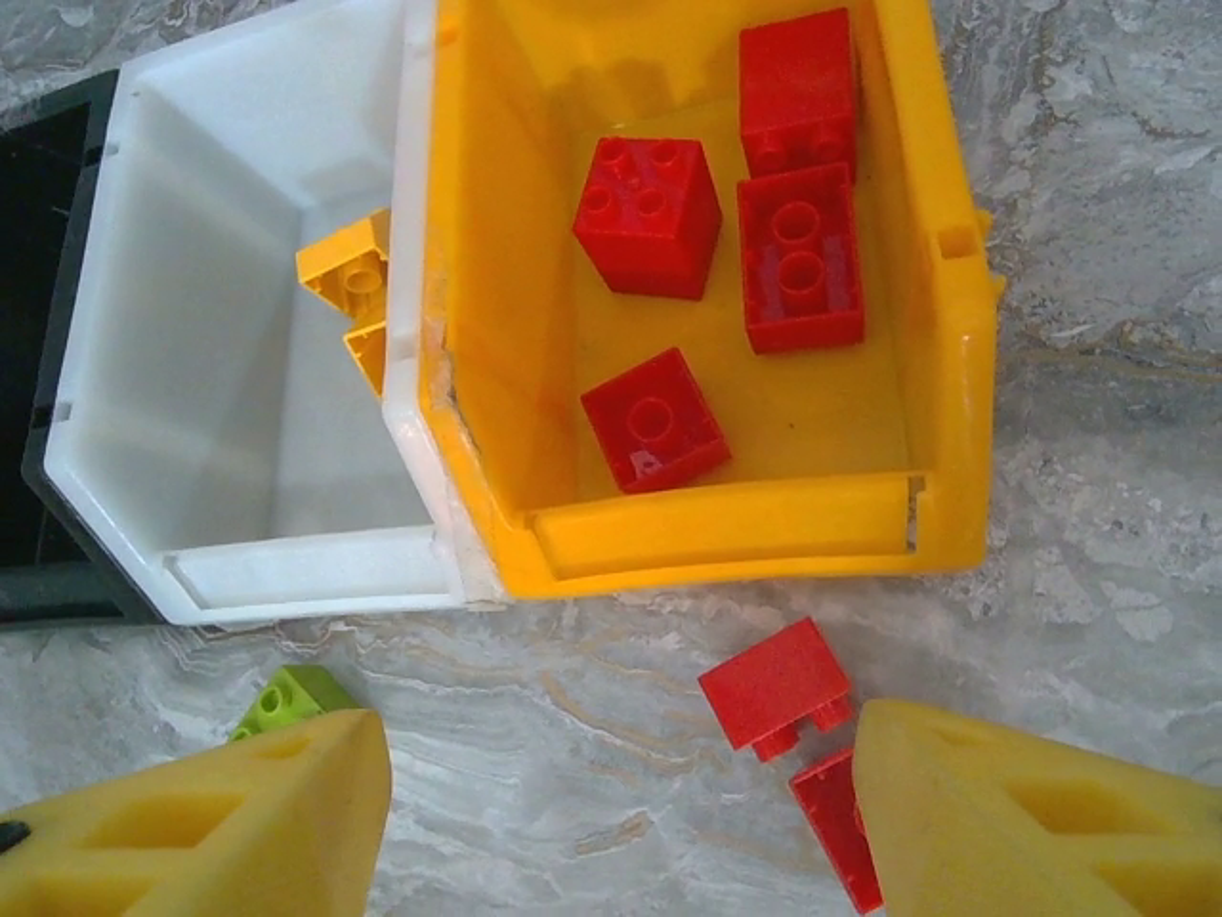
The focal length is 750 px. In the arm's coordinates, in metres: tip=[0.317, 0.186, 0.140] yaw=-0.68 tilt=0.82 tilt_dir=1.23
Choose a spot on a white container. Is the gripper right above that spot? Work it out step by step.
White container: pixel (222, 453)
Going straight down, the gripper lands at: (755, 722)
Offset right in the image ~ -0.175 m
Offset up in the image ~ 0.090 m
Image right, in the arm's axes = (cos(yaw), sin(yaw)) = (cos(-0.68), sin(-0.68)) = (0.778, -0.629)
Image up, in the arm's axes = (-sin(yaw), cos(yaw)) = (0.629, 0.778)
Move = offset right * image right + offset up * image up = -0.175 * (0.778, -0.629) + 0.090 * (0.629, 0.778) = (-0.080, 0.180) m
New position = tip + move = (0.317, 0.186) + (-0.080, 0.180) = (0.237, 0.366) m
Distance to move = sqrt((-0.080)**2 + 0.180**2) = 0.197 m
Lined up (within 0.02 m)? 0.197 >= 0.02, so no
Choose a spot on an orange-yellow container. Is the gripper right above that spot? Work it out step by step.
Orange-yellow container: pixel (860, 444)
Going straight down, the gripper lands at: (755, 722)
Offset right in the image ~ 0.031 m
Offset up in the image ~ 0.074 m
Image right, in the arm's axes = (cos(yaw), sin(yaw)) = (cos(-0.68), sin(-0.68)) = (0.778, -0.629)
Image up, in the arm's axes = (-sin(yaw), cos(yaw)) = (0.629, 0.778)
Move = offset right * image right + offset up * image up = 0.031 * (0.778, -0.629) + 0.074 * (0.629, 0.778) = (0.071, 0.038) m
New position = tip + move = (0.317, 0.186) + (0.071, 0.038) = (0.388, 0.224) m
Distance to move = sqrt(0.071**2 + 0.038**2) = 0.081 m
Lined up (within 0.02 m)? 0.081 >= 0.02, so no
